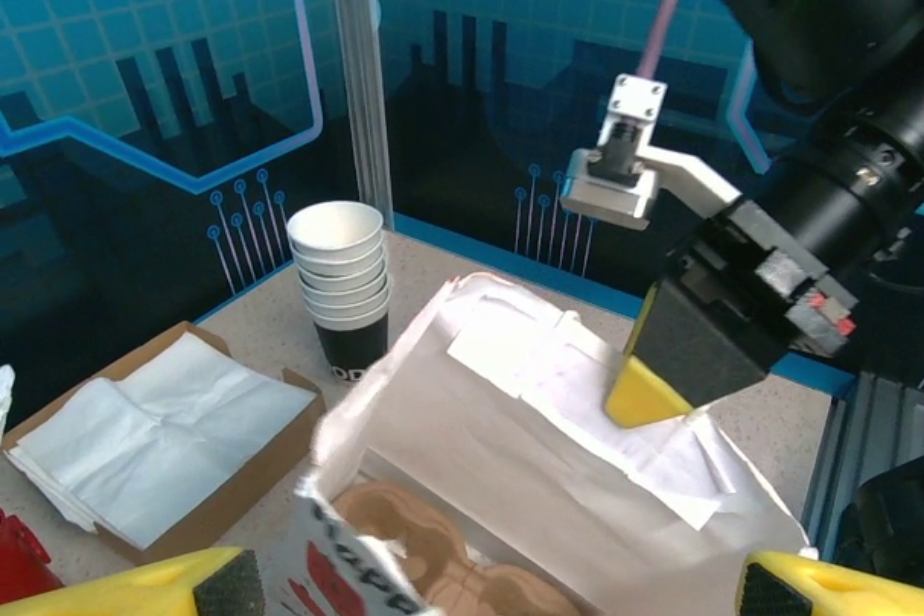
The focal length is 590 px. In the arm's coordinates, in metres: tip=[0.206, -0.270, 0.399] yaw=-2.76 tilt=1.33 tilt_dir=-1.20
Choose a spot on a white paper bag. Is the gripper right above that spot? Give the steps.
White paper bag: at (478, 412)
Going straight down, the gripper lands: below the picture
Offset right in the picture ≈ -0.005 m
Offset up in the picture ≈ 0.157 m
Picture right, in the arm's axes = (cos(yaw), sin(yaw)) = (cos(-2.76), sin(-2.76)) = (-0.928, -0.372)
Picture up, in the arm's axes = (-sin(yaw), cos(yaw)) = (0.372, -0.928)
Move = offset right × picture right + offset up × picture up = -0.005 × (-0.928, -0.372) + 0.157 × (0.372, -0.928) = (0.063, -0.144) m
Target = tip + move = (0.206, -0.270) + (0.063, -0.144) = (0.269, -0.414) m
Length of the move = √(0.063² + (-0.144)²) = 0.157 m
Lined up (within 0.02 m)? 0.157 ≥ 0.02, so no
